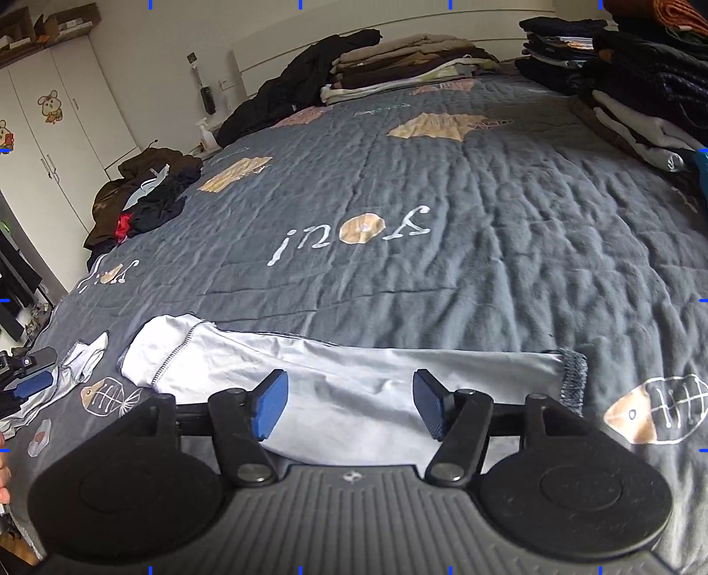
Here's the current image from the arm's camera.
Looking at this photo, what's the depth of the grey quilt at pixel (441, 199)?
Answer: Roughly 400 mm from the viewpoint.
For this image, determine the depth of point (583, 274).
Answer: 240 mm, roughly.
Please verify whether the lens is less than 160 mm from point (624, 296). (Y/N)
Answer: N
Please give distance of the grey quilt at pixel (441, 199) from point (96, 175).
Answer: Around 2373 mm.
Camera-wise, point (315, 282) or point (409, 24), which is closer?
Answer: Going with point (315, 282).
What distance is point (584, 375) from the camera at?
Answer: I'd say 159 mm.
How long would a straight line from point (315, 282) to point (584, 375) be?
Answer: Around 269 mm.
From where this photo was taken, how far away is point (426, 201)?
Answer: It's roughly 405 mm from the lens.
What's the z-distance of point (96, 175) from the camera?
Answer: Maybe 1663 mm.
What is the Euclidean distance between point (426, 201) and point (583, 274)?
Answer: 223 mm or so.
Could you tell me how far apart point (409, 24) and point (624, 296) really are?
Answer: Just about 1629 mm.
